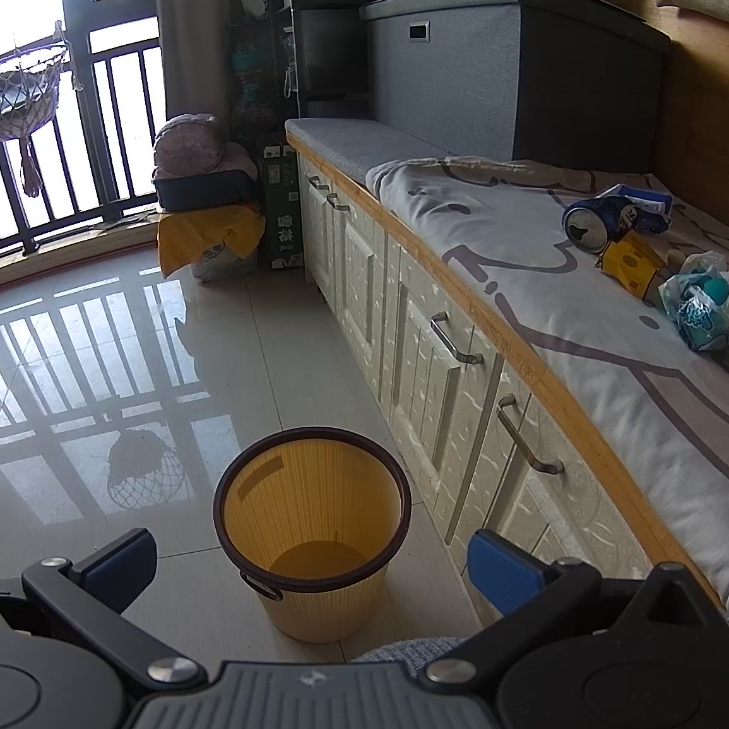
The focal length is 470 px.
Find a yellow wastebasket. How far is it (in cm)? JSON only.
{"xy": [312, 531], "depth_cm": 79.0}
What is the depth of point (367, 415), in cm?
105.2
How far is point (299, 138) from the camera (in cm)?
100.8
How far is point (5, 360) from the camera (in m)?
1.343
